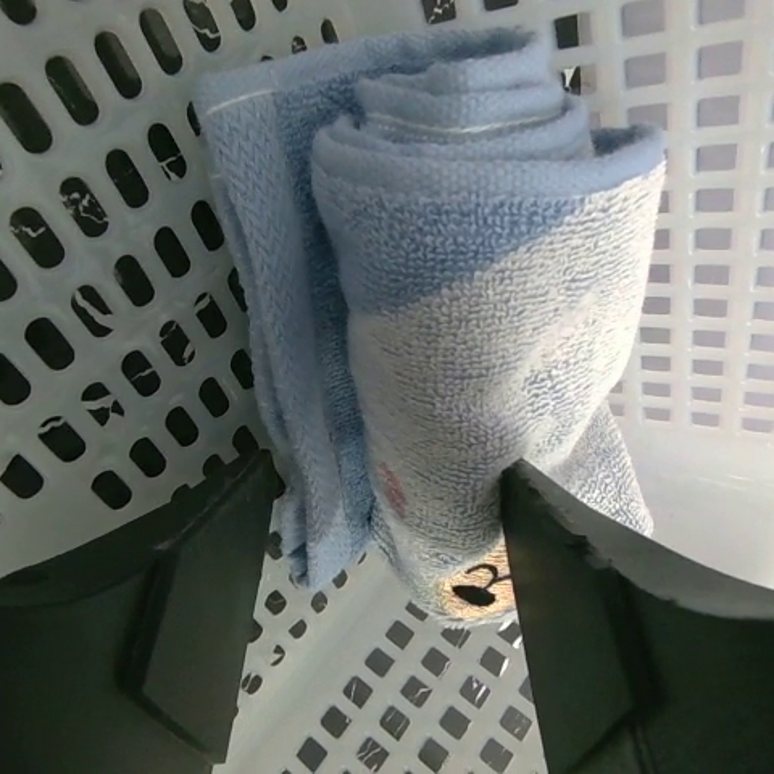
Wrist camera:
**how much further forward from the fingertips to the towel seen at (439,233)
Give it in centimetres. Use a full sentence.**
The gripper's remaining advance to be level with the towel seen at (439,233) is 0.5 centimetres.

